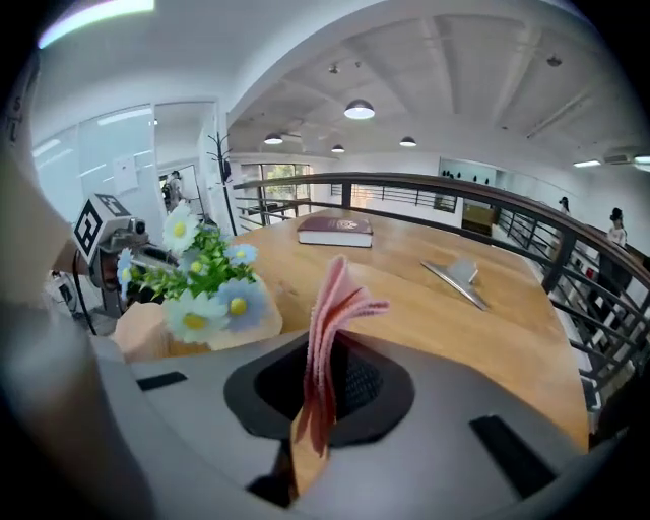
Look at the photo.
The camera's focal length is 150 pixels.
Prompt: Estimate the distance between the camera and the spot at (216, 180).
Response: about 193.5 cm

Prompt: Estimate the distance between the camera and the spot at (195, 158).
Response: about 283.4 cm

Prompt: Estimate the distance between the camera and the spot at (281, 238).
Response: about 49.9 cm

